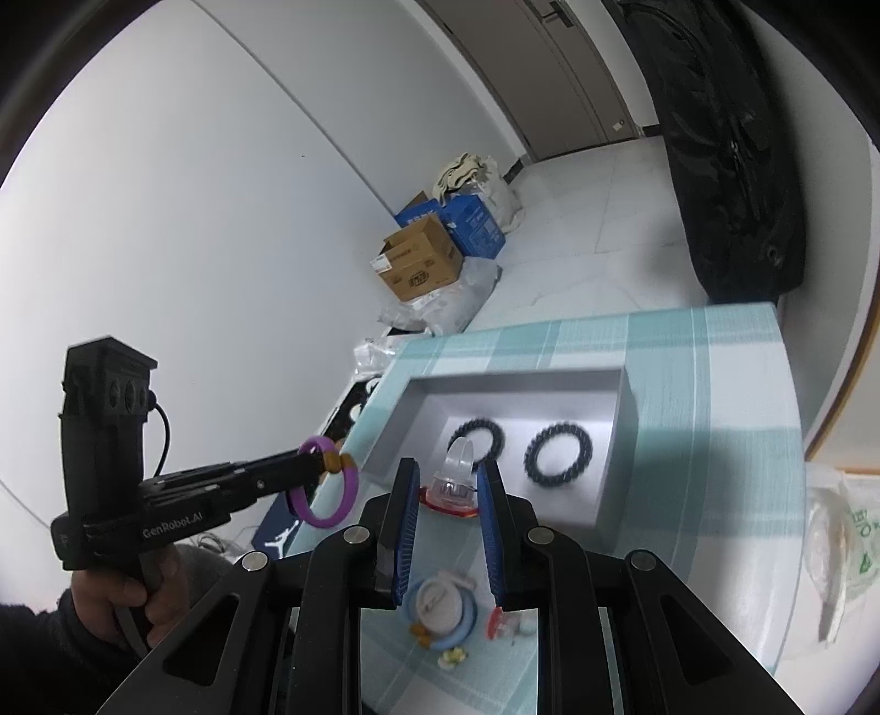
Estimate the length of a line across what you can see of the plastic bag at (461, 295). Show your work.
True span ≈ 40.3 cm
Opposite edges: (406, 329), (498, 273)
Apparent span = √((498 − 406)² + (329 − 273)²) = 108 px
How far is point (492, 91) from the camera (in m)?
1.677
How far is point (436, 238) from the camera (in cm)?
112.5
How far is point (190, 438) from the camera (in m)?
0.803
